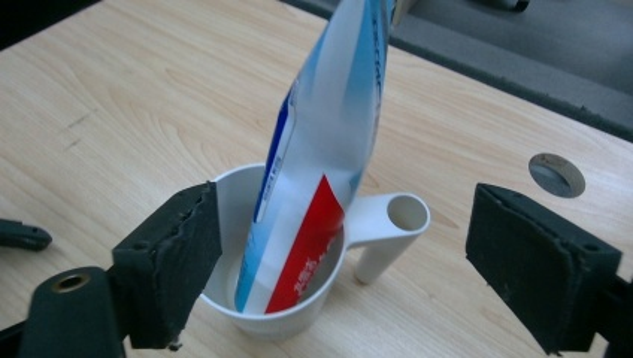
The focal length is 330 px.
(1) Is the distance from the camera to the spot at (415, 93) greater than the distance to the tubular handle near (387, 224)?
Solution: yes
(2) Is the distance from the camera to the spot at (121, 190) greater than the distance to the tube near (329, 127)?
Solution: yes
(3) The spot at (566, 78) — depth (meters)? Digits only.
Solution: 1.32
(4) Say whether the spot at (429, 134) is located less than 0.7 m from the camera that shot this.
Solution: yes
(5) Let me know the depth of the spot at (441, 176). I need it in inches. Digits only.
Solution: 11
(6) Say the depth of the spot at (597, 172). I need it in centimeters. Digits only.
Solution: 30
